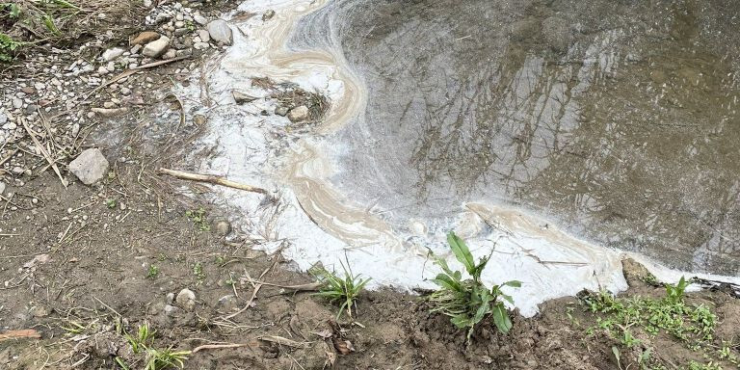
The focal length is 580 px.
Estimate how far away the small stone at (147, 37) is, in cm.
391.0
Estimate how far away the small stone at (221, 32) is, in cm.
403.5
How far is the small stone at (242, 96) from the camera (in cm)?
370.3
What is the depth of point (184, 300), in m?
2.768
